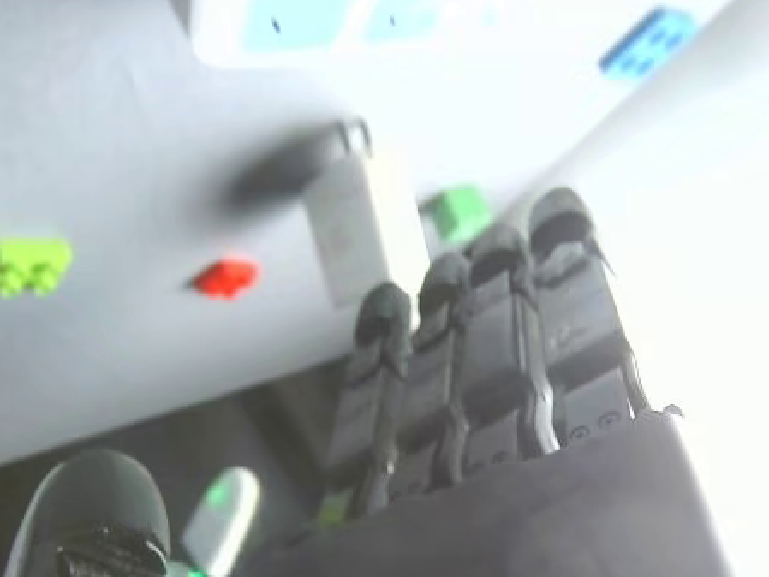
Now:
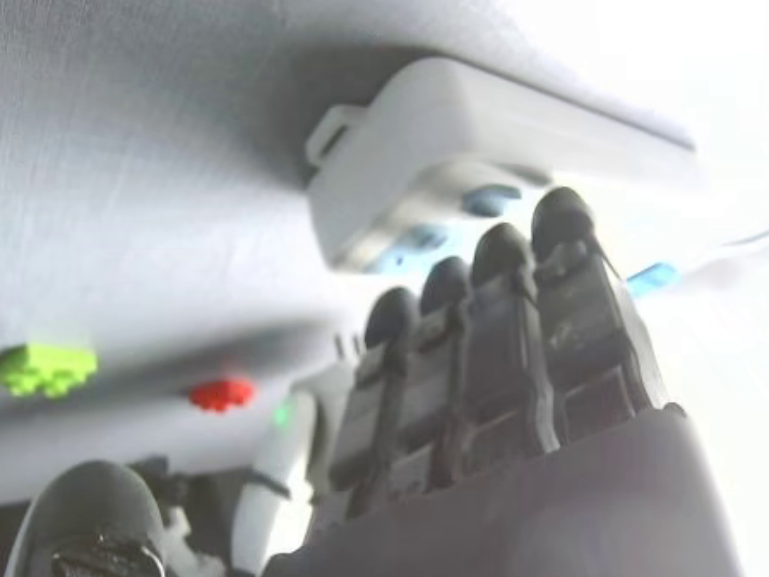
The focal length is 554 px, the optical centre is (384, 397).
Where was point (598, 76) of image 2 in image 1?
out of view
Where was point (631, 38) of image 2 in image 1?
out of view
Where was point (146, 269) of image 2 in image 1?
[55, 122]
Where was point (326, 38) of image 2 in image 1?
out of view
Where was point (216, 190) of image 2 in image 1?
out of view
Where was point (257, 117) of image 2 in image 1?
out of view
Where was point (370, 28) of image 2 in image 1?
out of view
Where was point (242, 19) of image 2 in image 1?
out of view
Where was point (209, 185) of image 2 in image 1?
out of view
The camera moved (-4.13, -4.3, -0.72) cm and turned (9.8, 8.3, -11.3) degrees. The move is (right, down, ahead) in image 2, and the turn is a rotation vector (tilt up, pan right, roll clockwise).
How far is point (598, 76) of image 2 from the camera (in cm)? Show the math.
Same point in image 1: out of view, so can't triangulate
Estimated depth: about 16.5 cm
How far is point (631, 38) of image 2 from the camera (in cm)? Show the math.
Same point in image 1: out of view, so can't triangulate
Estimated depth: about 15.2 cm
